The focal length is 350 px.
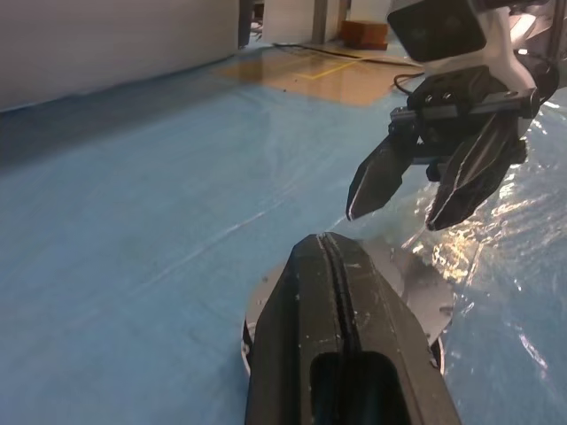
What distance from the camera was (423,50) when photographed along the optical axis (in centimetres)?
19.1

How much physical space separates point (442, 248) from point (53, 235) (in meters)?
0.30

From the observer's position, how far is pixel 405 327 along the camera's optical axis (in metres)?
0.07

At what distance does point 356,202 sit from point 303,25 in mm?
840

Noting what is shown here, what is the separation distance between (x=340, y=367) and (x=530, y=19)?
23.6cm

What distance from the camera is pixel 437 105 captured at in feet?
0.61

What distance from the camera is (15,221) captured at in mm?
279

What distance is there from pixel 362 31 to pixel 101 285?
2.972ft

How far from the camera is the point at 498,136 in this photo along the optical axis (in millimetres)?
175

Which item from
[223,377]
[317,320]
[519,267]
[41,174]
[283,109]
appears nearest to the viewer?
[317,320]

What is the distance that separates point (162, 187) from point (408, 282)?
249 millimetres

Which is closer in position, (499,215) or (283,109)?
(499,215)

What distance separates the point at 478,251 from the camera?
26.8cm

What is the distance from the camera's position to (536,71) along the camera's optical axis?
0.20 metres

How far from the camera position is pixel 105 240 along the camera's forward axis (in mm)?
265

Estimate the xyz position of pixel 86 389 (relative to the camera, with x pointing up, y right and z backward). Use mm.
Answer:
(-86, -99, -173)

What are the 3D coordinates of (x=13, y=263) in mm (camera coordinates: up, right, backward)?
(-32, -189, -240)

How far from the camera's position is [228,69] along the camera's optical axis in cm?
72.0

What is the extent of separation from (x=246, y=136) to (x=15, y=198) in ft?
0.80

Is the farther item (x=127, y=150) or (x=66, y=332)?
(x=127, y=150)

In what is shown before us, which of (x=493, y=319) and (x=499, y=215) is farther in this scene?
(x=499, y=215)

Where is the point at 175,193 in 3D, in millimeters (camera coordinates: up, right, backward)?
(21, -100, -321)

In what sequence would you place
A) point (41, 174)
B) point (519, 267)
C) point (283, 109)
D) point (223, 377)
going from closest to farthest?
point (223, 377), point (519, 267), point (41, 174), point (283, 109)
